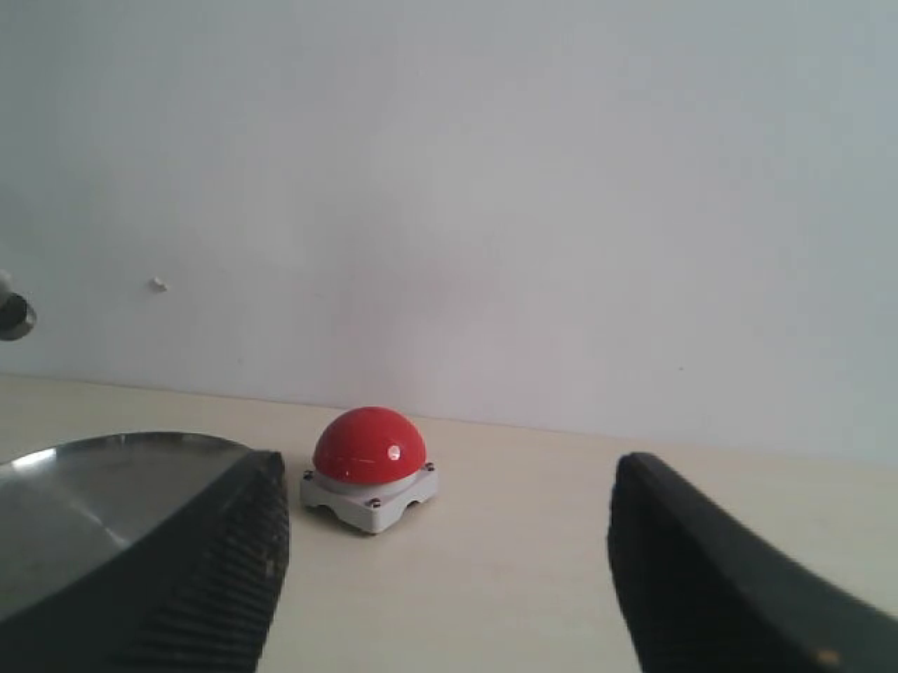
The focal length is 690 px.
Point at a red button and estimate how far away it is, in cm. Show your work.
Position in the image: (372, 445)
Edge pixels: (316, 445), (424, 445)
Apparent span = 424 - 316 = 108 px
Real span ≈ 8.5 cm
Distance = focal length × real span / apparent span = 690 × 8.5 / 108 = 54.3 cm
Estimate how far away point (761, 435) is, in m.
0.665
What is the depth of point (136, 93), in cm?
68.8
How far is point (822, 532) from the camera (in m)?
0.546
